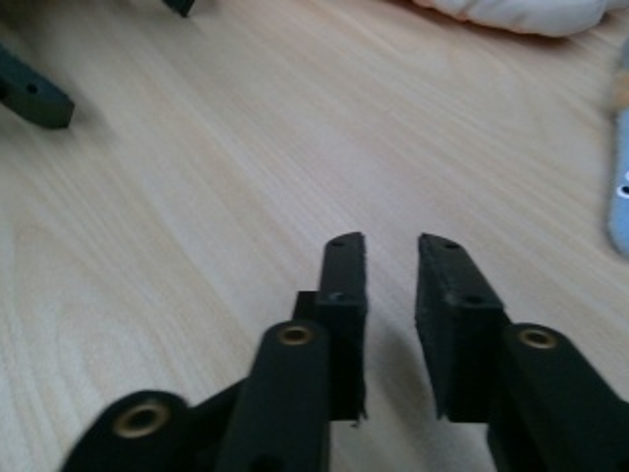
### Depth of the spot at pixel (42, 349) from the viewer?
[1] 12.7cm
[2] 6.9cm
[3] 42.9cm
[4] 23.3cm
[1]

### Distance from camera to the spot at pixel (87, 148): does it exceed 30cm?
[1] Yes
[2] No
[2]

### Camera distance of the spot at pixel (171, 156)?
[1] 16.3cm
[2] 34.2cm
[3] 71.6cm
[1]

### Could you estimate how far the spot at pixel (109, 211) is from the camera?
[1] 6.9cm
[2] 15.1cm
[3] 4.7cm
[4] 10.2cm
[2]

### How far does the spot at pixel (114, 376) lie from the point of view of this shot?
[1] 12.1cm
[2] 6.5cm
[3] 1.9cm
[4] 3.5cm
[1]

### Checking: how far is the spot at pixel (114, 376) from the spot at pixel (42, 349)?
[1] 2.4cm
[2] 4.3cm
[1]

